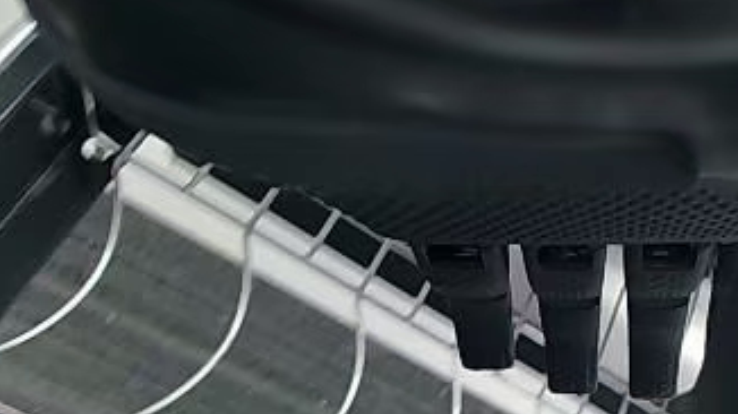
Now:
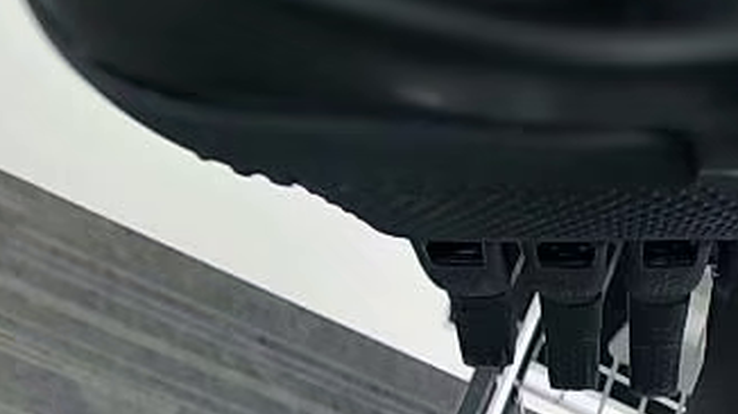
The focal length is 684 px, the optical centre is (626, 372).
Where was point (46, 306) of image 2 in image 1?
out of view
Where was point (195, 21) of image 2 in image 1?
on the gripper
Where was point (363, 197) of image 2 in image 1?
on the gripper
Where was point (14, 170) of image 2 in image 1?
out of view
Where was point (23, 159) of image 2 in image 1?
out of view
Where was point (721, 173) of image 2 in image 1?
on the gripper
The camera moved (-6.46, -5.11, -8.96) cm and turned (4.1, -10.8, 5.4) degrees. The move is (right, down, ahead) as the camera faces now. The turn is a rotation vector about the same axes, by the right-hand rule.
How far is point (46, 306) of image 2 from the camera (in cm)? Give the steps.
In image 1: out of view, so can't triangulate
Depth ≈ 65.7 cm
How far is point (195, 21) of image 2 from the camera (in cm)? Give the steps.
In image 1: it moves with the camera, so can't triangulate
Depth ≈ 5.0 cm
